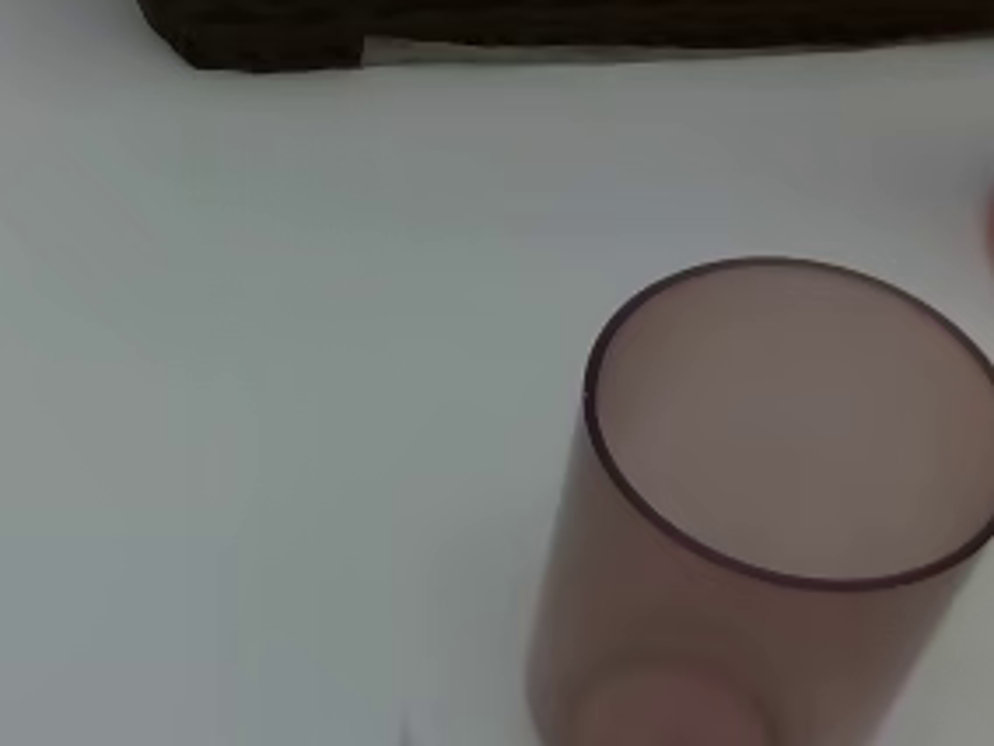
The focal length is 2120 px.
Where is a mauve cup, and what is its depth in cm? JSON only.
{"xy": [792, 478], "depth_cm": 37.7}
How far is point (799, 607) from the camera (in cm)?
32.5
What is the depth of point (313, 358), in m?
0.476
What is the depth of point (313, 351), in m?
0.477
